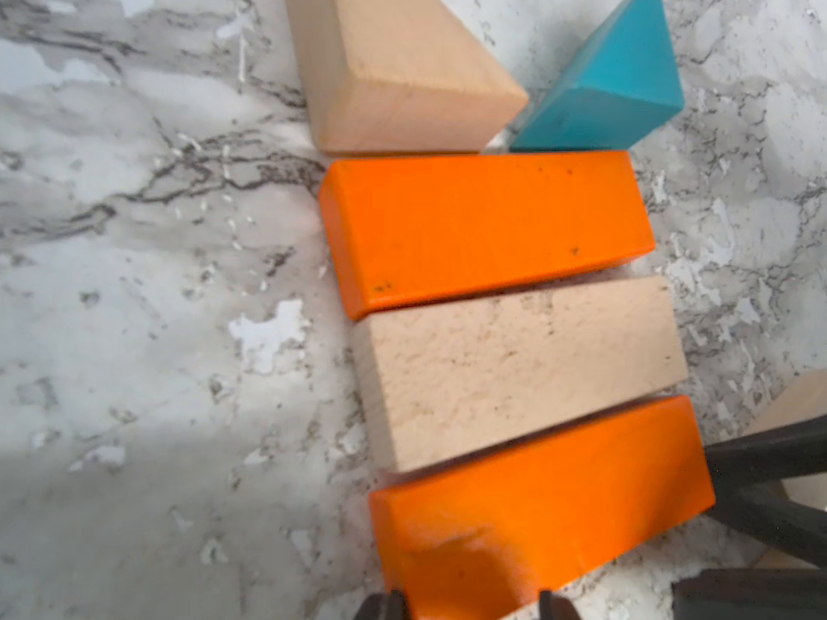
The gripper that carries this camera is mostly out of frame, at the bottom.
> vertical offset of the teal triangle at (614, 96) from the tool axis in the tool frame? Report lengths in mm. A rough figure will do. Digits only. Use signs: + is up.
+79
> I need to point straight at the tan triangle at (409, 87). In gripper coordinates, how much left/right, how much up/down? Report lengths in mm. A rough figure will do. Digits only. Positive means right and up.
(-10, +83)
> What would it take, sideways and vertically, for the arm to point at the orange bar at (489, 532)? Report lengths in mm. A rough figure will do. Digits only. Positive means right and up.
(+5, +9)
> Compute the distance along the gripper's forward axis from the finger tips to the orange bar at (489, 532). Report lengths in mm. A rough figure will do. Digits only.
9
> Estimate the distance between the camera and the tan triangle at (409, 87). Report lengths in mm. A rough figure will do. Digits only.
96
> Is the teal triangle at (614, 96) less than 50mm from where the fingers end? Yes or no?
No
